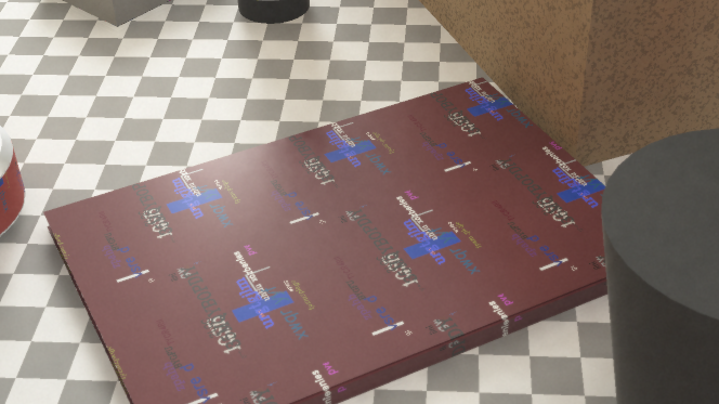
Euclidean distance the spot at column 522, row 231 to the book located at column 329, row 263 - 8.8 cm
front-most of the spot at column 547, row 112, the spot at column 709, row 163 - the spot at column 709, row 163
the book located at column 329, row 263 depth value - 49.0 cm
